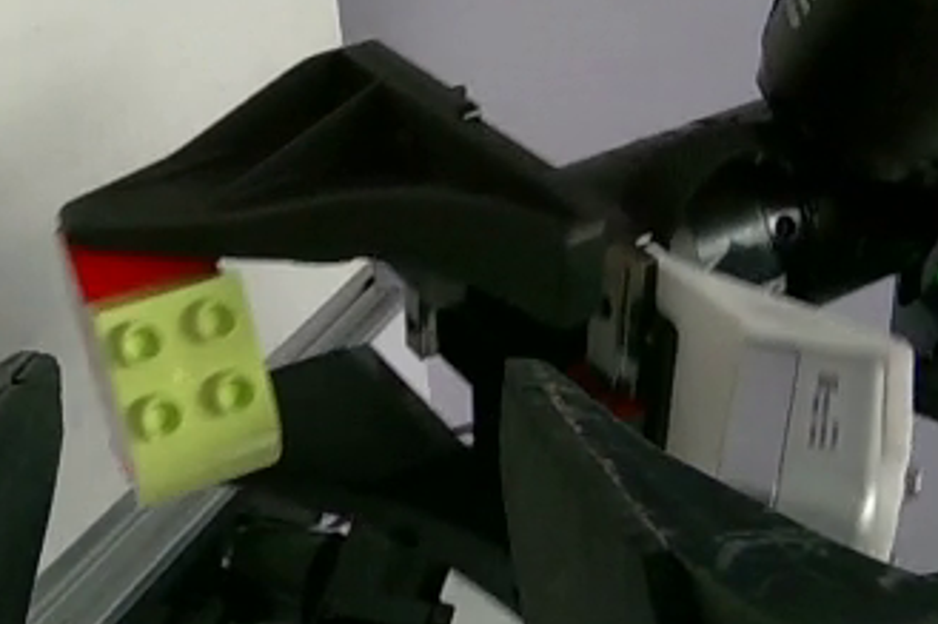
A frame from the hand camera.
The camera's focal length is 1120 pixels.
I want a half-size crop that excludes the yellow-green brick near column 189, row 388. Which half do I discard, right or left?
Left.
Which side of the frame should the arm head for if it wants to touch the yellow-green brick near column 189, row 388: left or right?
Left.
